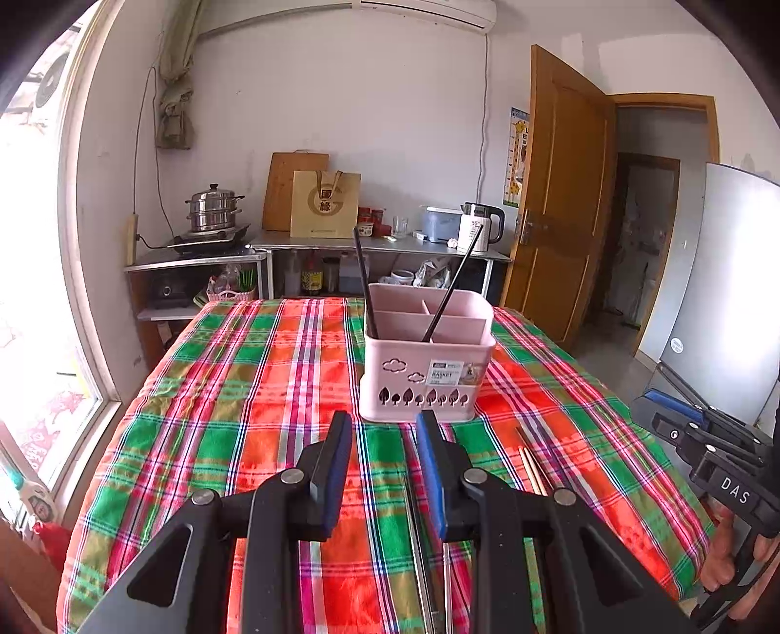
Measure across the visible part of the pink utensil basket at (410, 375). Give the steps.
Actual size ~ 13.8 cm
Opposite edges: (365, 351), (489, 361)
Apparent size = sqrt((489 - 365)**2 + (361 - 351)**2) = 124 px
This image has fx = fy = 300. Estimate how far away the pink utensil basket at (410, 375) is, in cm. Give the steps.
Distance = focal length * actual size / apparent size = 300 * 13.8 / 124 = 33.4 cm
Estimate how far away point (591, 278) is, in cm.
161.5
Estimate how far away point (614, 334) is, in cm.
263.5
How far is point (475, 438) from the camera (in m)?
0.336
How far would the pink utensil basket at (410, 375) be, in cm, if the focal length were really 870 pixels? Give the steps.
Distance = focal length * actual size / apparent size = 870 * 13.8 / 124 = 96.8 cm
